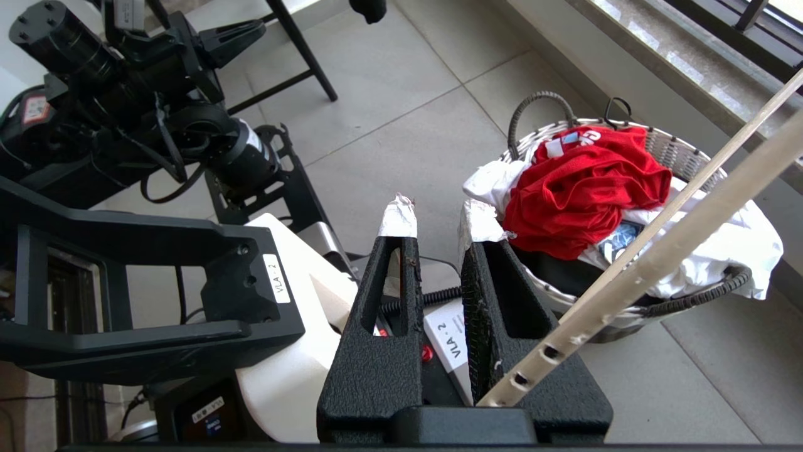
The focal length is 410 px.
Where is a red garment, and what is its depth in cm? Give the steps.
Pixel: (606, 177)
Opposite edges: (550, 142), (608, 234)
Apparent size = √((608 - 550)² + (234 - 142)²) = 109 px
Real size ≈ 15.7 cm
Distance from the camera = focal length · real size / apparent size = 410 · 15.7 / 109 = 59.1 cm
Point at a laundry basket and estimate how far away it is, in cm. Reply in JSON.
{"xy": [675, 154], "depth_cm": 67.1}
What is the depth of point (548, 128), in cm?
73.6
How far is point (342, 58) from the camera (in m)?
1.43
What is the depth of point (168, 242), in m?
0.27
